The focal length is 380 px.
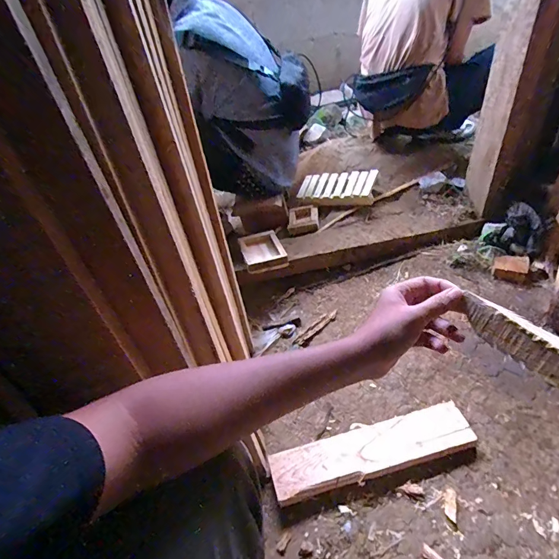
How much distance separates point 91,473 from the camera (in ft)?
0.939

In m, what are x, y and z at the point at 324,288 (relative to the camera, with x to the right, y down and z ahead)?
(0.140, 0.029, 1.180)

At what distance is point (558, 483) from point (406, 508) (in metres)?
0.293

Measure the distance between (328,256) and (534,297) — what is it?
58.7cm

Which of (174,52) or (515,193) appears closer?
(174,52)

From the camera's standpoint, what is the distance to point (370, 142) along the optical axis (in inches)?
57.57

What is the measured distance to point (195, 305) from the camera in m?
0.534

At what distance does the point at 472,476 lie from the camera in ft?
2.398

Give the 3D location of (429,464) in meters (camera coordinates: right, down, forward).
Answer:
(0.295, 0.364, 0.743)

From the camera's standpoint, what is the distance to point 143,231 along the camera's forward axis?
44.5 centimetres

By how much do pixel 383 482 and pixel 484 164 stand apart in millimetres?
975

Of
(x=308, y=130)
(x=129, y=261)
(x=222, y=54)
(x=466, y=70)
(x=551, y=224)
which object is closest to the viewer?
(x=129, y=261)

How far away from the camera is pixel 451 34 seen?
3.945ft

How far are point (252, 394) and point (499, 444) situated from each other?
2.204 ft

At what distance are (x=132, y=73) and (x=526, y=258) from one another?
45.71 inches

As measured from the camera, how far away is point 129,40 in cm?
46.3

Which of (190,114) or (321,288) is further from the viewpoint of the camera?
(321,288)

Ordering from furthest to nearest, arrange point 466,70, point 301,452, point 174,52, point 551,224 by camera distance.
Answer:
point 466,70 → point 551,224 → point 301,452 → point 174,52

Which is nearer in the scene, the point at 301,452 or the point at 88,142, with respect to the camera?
the point at 88,142

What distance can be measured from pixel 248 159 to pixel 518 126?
79.4cm

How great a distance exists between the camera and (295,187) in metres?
1.510

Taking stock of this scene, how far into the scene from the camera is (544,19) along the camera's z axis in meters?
0.917

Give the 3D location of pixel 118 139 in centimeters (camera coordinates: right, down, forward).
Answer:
(-16.9, -14.8, 39.7)
